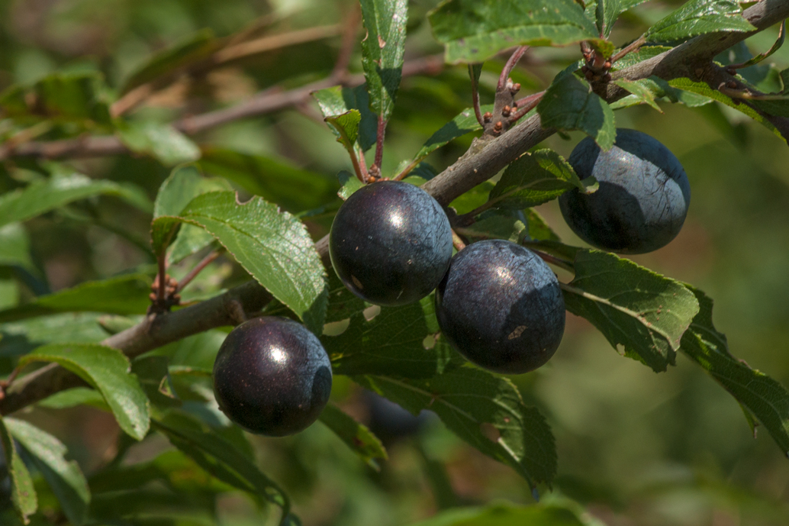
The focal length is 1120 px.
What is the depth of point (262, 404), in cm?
10.6
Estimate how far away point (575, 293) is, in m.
0.111
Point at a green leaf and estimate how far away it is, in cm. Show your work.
Position in the image: (480, 415)
Opposite edges: (355, 378), (555, 453)
Apparent size = sqrt((555 - 355)^2 + (453 - 378)^2) = 214 px
Physical size: about 2.4 cm
Depth = focal length * physical size / apparent size = 1120 * 2.4 / 214 = 12.6 cm
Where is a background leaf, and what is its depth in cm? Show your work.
Position in the image: (102, 379)
Opposite edges: (50, 343), (149, 416)
Apparent size = sqrt((149 - 50)^2 + (416 - 343)^2) = 123 px
Physical size: about 1.3 cm
Depth = focal length * physical size / apparent size = 1120 * 1.3 / 123 = 11.8 cm
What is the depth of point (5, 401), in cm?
13.6
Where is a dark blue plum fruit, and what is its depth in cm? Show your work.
Position in the image: (628, 195)
Opposite edges: (560, 207), (688, 183)
Apparent size = sqrt((688 - 560)^2 + (207 - 183)^2) = 130 px
Physical size: about 1.3 cm
Depth = focal length * physical size / apparent size = 1120 * 1.3 / 130 = 11.2 cm
